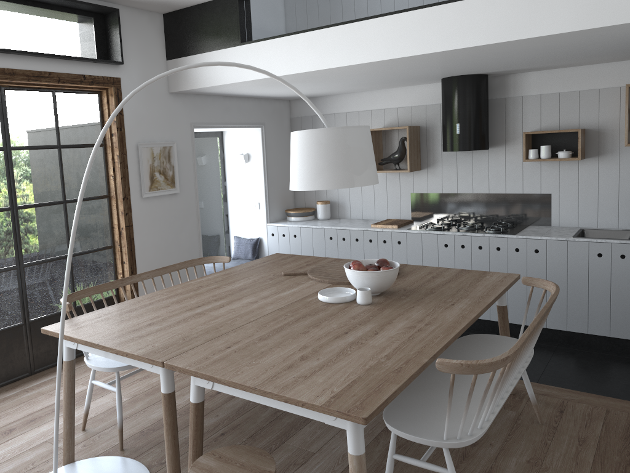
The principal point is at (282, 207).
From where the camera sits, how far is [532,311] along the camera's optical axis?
459cm

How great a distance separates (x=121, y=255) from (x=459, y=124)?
3.20 meters

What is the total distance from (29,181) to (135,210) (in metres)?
0.90

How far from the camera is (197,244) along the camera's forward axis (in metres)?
5.29

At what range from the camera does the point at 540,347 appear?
4443mm

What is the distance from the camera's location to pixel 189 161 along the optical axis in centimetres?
518

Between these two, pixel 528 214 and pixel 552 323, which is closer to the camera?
pixel 552 323

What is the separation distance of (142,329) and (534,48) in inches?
118

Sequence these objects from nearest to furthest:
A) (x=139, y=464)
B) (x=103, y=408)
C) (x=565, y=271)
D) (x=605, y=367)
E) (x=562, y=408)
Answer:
(x=139, y=464) < (x=562, y=408) < (x=103, y=408) < (x=605, y=367) < (x=565, y=271)

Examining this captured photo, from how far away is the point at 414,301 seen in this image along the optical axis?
2.90 m

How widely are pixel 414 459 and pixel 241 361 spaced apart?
0.80 m

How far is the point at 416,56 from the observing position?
3.60m

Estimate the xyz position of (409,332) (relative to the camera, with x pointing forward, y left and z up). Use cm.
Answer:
(244, -57, -56)

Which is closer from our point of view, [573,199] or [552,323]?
[552,323]

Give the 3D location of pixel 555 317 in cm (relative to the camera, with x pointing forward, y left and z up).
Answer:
(449, -225, -91)

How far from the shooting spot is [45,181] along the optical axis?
416 centimetres

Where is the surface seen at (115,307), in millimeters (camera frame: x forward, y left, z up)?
(3114, 962, -570)

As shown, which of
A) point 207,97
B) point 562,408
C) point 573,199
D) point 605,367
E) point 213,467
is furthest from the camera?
point 207,97

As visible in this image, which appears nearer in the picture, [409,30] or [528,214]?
[409,30]

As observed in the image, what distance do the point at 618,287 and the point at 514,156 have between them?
146cm

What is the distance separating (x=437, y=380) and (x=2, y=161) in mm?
3254

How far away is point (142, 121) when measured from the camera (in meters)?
4.71

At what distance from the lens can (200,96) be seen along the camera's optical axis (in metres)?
5.27
